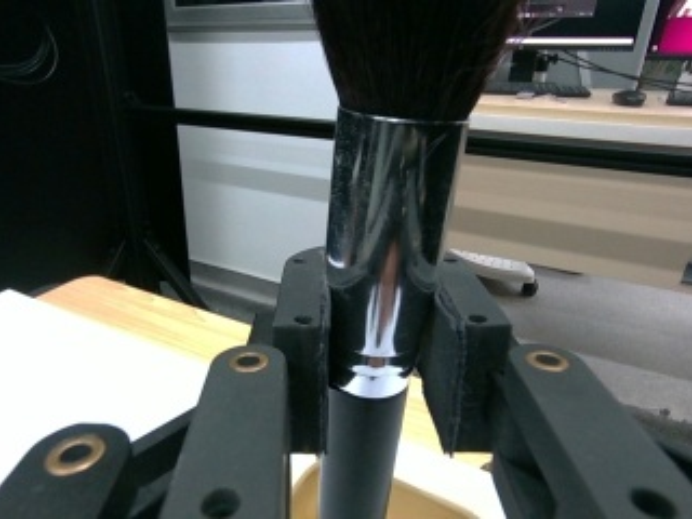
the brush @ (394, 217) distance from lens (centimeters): 7.7
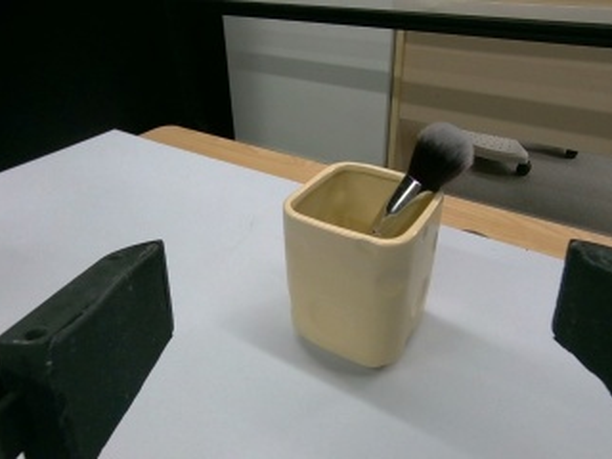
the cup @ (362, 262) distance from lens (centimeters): 22.2
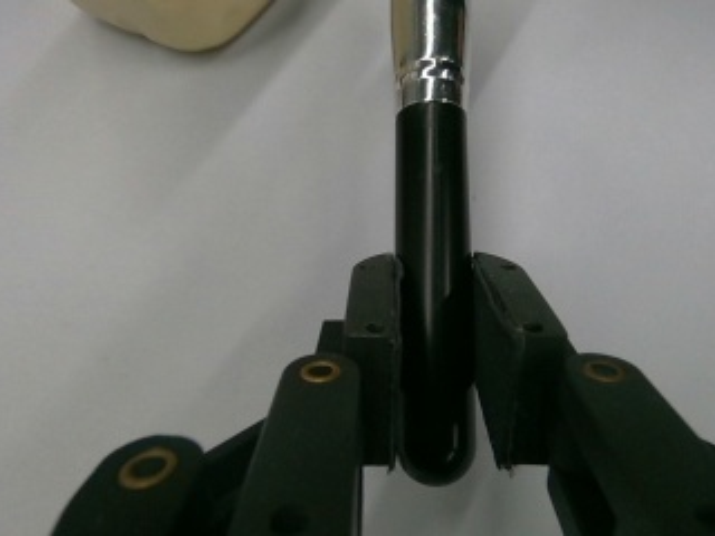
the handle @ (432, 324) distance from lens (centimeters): 8.7
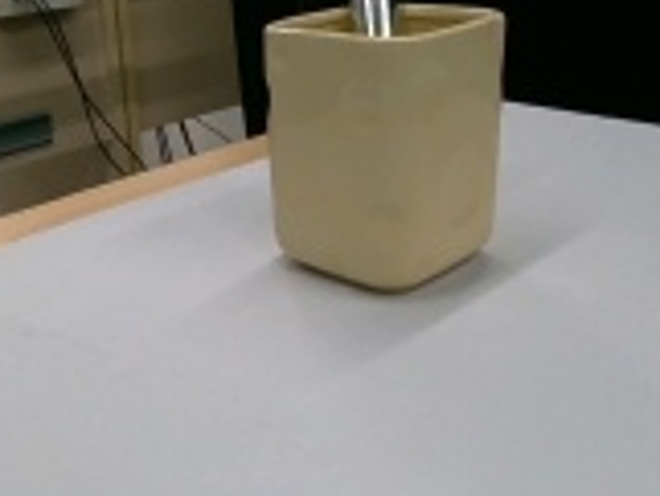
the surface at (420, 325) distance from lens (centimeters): 36.3
